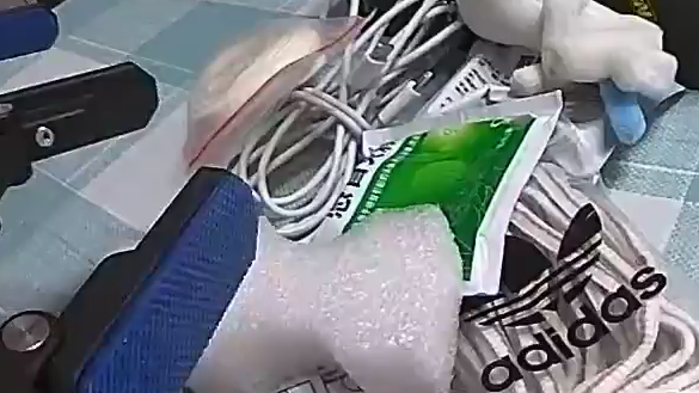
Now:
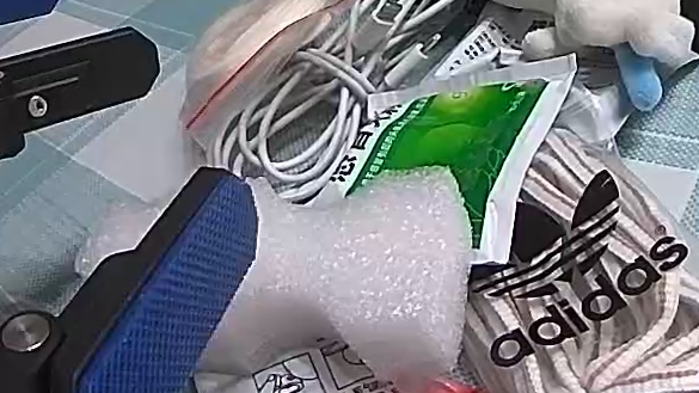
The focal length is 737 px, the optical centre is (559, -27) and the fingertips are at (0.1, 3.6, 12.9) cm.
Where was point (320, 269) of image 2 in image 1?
[320, 302]
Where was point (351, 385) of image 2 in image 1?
out of view
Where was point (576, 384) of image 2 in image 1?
out of view
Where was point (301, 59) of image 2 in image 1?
[298, 98]
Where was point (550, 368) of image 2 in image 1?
[537, 392]
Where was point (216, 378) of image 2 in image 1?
out of view
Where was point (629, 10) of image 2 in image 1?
[612, 46]
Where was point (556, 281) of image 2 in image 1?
[543, 310]
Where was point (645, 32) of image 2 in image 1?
[628, 68]
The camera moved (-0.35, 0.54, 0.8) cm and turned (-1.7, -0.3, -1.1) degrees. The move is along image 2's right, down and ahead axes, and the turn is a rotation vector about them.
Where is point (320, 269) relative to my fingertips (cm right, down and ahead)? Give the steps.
Match in image 1: (320, 302)
Lens distortion: too large to triangulate
Depth: about 12.5 cm
Right of the camera: about -4.5 cm
Down from the camera: about 5.5 cm
Offset = (right, down, depth) - fingertips = (-4.5, 5.5, 12.5) - (0.1, 3.6, 12.9) = (-4.6, 1.9, -0.4) cm
If I closed now, would that point be between the fingertips? maybe
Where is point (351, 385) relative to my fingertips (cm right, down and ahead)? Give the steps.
Match in image 1: out of view, so can't triangulate
Depth: about 12.8 cm
Right of the camera: about -4.2 cm
Down from the camera: about 8.3 cm
Offset = (right, down, depth) - fingertips = (-4.2, 8.3, 12.8) - (0.1, 3.6, 12.9) = (-4.3, 4.7, -0.1) cm
If I closed now, would that point be between the fingertips? no
